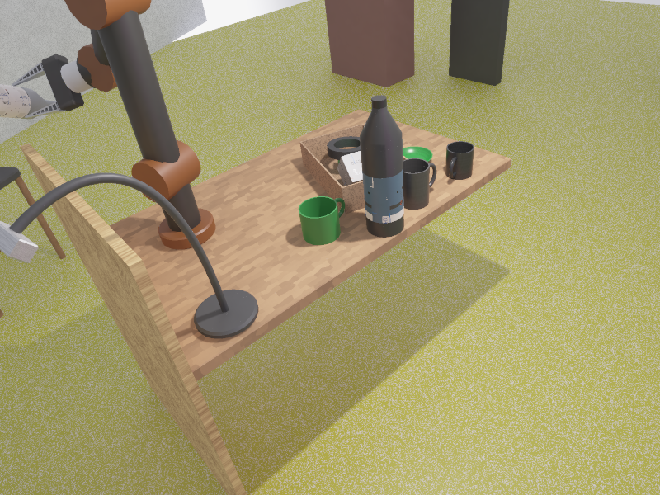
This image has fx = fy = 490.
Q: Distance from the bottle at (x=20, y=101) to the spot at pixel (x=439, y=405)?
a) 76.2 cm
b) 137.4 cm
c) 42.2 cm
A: b
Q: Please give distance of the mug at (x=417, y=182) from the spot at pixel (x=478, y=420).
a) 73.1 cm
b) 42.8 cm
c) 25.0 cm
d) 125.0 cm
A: a
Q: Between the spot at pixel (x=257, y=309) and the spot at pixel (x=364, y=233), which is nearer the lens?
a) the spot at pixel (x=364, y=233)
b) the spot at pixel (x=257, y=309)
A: b
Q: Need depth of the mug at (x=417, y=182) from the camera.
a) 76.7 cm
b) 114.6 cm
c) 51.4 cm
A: b
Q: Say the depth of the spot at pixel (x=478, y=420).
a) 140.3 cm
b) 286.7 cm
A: a
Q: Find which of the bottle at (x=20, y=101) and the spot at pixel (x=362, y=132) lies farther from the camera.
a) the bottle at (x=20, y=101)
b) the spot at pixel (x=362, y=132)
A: a
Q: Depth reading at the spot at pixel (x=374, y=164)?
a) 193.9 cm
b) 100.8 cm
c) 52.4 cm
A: b
